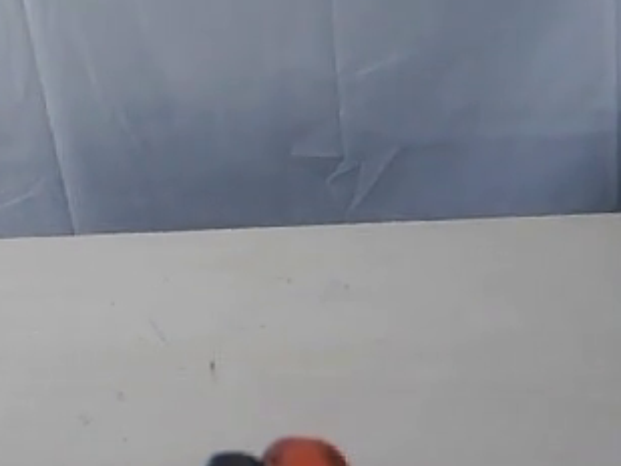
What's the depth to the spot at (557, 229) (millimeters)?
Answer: Approx. 717 millimeters
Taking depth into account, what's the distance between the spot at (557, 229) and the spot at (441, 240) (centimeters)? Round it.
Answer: Approx. 8 centimeters
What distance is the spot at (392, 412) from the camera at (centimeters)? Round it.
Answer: Approx. 55 centimeters
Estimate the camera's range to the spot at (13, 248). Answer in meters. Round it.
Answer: Approx. 0.73 meters
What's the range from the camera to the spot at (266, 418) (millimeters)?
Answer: Approx. 544 millimeters
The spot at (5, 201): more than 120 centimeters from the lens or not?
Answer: Nope
